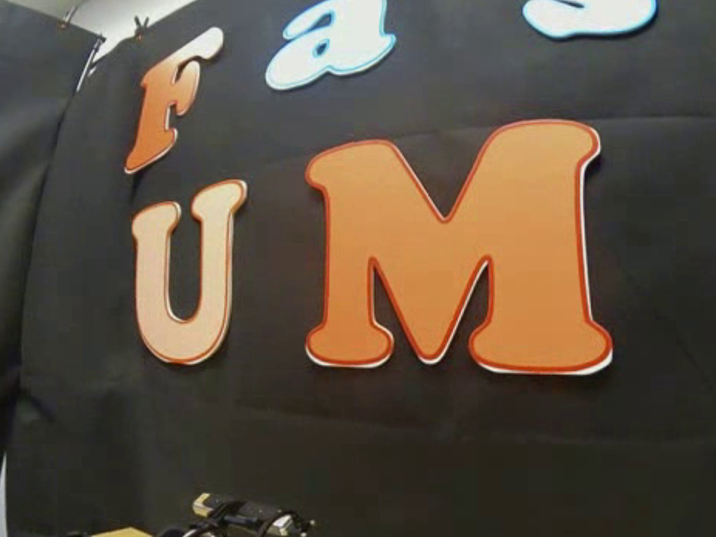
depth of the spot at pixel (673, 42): 0.444 meters
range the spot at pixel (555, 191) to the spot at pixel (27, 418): 1.087 meters
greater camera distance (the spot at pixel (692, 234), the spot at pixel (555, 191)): The spot at pixel (555, 191)
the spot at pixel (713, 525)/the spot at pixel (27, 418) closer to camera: The spot at pixel (713, 525)
